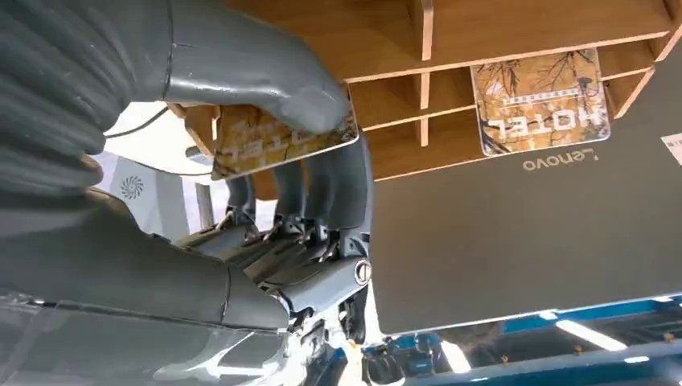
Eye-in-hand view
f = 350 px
Operator: The point at [415, 142]: less than 8 centimetres from camera? Yes or no?
Robot: no
Operator: The point at [586, 163]: less than 40 centimetres from camera? Yes or no?
Robot: yes
Operator: The point at [651, 256]: less than 14 centimetres from camera? Yes or no?
Robot: no
Operator: The point at [426, 290]: less than 50 centimetres from camera? Yes or no?
Robot: yes
